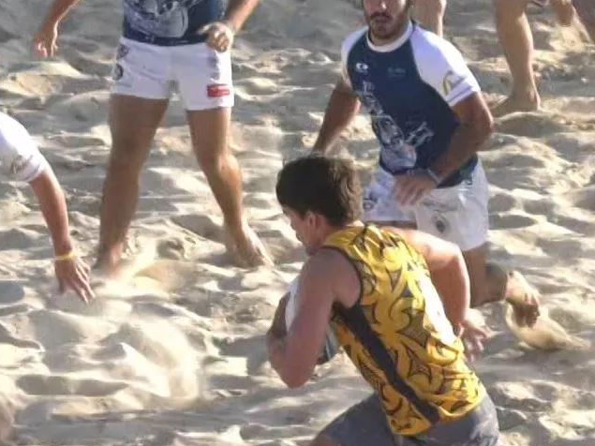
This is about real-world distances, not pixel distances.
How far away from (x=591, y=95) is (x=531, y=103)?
0.86 metres

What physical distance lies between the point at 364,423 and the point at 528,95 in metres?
8.90

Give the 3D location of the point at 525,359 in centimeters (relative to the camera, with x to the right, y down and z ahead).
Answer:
(75, 45, 1441)

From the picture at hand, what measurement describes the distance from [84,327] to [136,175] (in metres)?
1.06

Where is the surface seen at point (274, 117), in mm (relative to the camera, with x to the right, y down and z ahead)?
(-102, -459, 18970)

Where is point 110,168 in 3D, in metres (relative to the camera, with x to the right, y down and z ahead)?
(-0.68, -0.20, 15.78)

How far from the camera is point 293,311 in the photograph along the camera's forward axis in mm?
9773

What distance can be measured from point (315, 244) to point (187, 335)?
492cm

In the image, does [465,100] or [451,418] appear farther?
[465,100]

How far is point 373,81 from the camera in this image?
43.5 feet

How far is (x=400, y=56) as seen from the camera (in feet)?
43.1

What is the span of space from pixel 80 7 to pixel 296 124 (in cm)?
279

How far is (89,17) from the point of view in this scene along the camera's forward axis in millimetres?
21178

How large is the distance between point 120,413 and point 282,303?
3.67 m

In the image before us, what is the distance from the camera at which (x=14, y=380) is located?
46.0 feet

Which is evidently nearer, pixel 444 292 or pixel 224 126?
pixel 444 292

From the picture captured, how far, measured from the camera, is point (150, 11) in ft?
50.5

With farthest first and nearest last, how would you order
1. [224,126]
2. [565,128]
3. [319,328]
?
[565,128] > [224,126] > [319,328]

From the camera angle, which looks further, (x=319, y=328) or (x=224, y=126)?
(x=224, y=126)

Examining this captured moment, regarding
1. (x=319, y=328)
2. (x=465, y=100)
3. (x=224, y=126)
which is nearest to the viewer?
(x=319, y=328)

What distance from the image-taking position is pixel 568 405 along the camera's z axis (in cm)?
1368

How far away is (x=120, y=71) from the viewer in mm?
15636

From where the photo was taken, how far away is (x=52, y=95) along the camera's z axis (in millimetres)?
19364
